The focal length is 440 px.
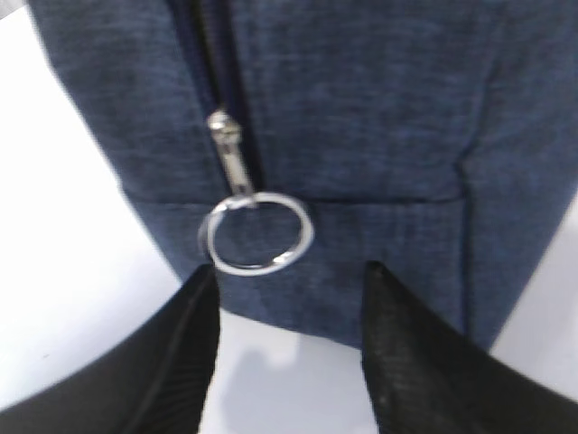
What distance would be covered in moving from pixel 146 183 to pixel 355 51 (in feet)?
0.230

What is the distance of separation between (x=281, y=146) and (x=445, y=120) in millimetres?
36

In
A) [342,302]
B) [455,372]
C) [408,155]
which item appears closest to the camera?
[455,372]

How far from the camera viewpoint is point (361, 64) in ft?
0.275

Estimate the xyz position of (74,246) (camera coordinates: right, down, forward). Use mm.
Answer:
(-120, 25, 248)

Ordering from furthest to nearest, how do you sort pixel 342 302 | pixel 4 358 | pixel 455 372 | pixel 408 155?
pixel 4 358, pixel 342 302, pixel 408 155, pixel 455 372

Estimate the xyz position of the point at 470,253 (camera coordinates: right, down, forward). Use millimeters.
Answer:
(48, 14, 119)

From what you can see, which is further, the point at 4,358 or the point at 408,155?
the point at 4,358

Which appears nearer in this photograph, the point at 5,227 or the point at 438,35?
the point at 438,35

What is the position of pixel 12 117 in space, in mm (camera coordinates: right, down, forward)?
(-226, -67, 363)

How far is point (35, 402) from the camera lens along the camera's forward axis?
0.062 meters

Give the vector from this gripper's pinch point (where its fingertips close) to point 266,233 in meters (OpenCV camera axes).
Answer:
(-0.005, -0.016, 0.001)

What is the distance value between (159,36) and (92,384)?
0.066m

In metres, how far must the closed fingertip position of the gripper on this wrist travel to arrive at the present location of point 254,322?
0.078

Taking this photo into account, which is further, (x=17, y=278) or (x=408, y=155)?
(x=17, y=278)

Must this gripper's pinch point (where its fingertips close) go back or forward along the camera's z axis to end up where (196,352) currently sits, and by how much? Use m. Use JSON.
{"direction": "back", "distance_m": 0.027}

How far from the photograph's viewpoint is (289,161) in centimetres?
10.4

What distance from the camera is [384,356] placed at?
0.311 feet

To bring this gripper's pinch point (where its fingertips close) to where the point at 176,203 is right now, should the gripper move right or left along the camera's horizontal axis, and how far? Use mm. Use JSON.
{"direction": "left", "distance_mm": 31}

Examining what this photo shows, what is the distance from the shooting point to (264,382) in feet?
0.574

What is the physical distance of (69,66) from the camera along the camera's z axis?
4.01 inches

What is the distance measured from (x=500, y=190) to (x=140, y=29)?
0.289ft

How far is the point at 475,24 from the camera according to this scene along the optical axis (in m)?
0.078

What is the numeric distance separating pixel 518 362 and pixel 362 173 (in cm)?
10.7

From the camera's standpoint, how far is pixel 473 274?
0.411 feet

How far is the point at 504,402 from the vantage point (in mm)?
62

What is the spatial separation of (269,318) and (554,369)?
0.335 feet
